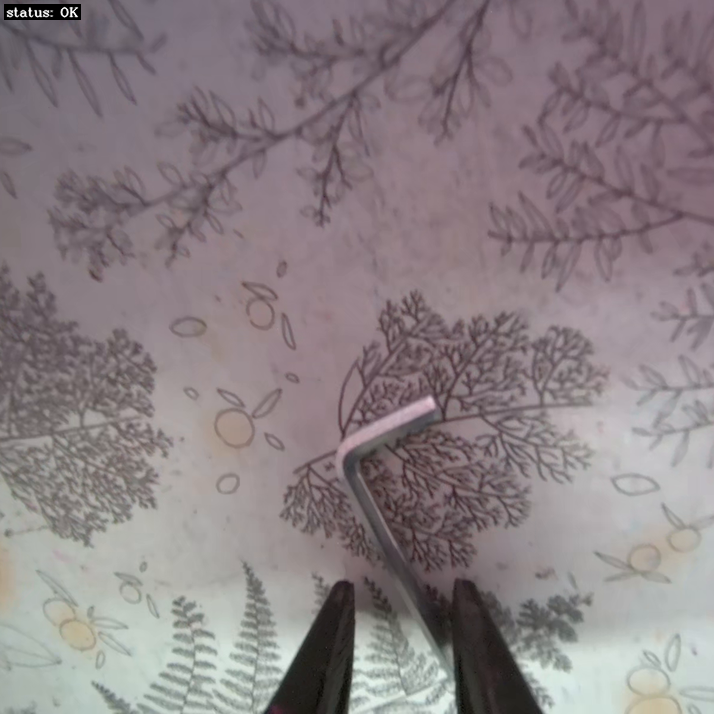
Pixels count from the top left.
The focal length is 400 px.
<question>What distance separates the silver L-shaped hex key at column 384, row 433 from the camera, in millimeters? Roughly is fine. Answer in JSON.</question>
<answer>{"value_mm": 86}</answer>
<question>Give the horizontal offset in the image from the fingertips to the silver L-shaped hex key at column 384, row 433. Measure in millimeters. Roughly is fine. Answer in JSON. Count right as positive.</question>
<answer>{"right_mm": -3}</answer>
